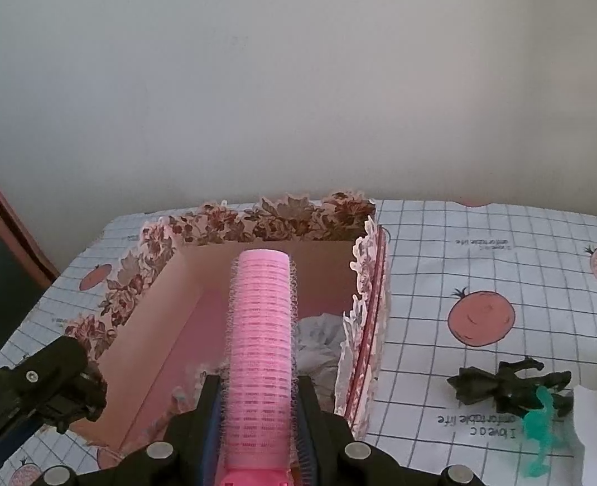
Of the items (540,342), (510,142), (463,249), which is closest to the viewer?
(540,342)

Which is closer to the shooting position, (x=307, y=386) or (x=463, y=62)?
(x=307, y=386)

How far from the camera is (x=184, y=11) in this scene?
1.411 feet

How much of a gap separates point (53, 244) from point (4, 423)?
1373 mm

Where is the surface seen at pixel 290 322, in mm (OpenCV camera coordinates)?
(-3, 28, 122)

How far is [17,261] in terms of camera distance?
1097mm

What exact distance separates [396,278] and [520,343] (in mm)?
149

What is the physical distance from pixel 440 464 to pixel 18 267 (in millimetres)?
1575

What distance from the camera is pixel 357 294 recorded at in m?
0.203

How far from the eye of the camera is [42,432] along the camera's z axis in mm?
283

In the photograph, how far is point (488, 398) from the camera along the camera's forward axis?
0.737 ft

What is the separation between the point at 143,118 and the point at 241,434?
25.70 inches

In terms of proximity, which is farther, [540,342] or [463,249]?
[463,249]

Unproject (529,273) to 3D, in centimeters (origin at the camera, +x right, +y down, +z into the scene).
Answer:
(25.1, 2.2, 30.9)

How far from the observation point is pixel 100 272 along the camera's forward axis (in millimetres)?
537

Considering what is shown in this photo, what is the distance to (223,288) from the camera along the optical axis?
1.294 feet

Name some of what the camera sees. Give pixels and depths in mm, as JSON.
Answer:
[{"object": "pink hair roller", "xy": [261, 348], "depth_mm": 111}]

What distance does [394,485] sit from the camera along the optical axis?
59 millimetres
